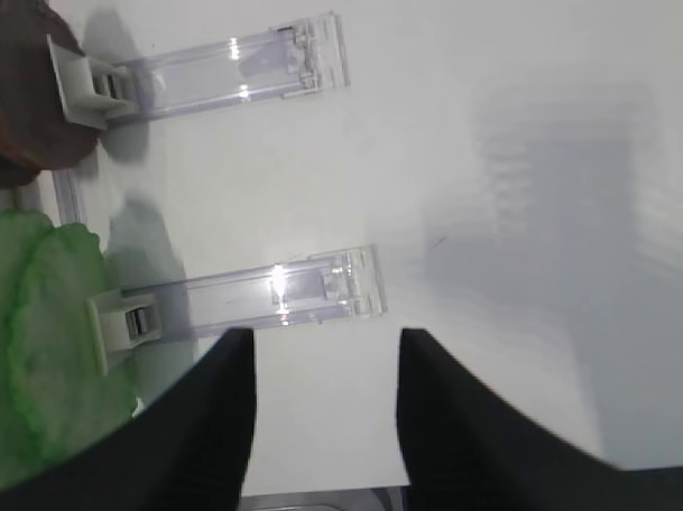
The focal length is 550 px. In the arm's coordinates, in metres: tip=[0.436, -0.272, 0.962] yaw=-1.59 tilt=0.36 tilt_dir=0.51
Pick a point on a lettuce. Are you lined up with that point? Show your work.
Lettuce: at (22, 336)
Going straight down, the gripper lands at: (384, 274)
Error right in the picture ~ -0.136 m
Error up in the picture ~ -0.018 m
Picture right, in the arm's axes = (cos(yaw), sin(yaw)) = (cos(-1.59), sin(-1.59)) = (-0.019, -1.000)
Picture up, in the arm's axes = (-sin(yaw), cos(yaw)) = (1.000, -0.019)
Move = error right * picture right + error up * picture up = -0.136 * (-0.019, -1.000) + (-0.018) * (1.000, -0.019) = (-0.015, 0.136) m
New position = tip + move = (0.436, -0.272) + (-0.015, 0.136) = (0.421, -0.136) m
Distance to move = sqrt((-0.015)**2 + 0.136**2) = 0.137 m
Lined up (within 0.02 m)? 0.137 >= 0.02, so no
